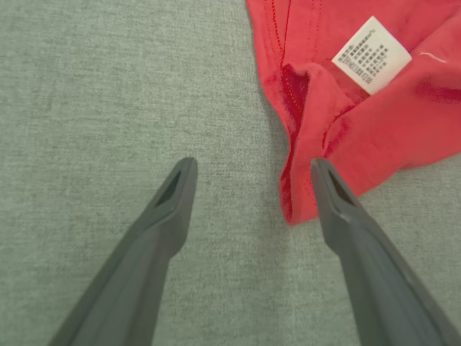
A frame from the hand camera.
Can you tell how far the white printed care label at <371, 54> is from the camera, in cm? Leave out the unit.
13

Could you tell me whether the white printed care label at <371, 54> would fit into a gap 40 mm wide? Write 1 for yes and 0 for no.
1

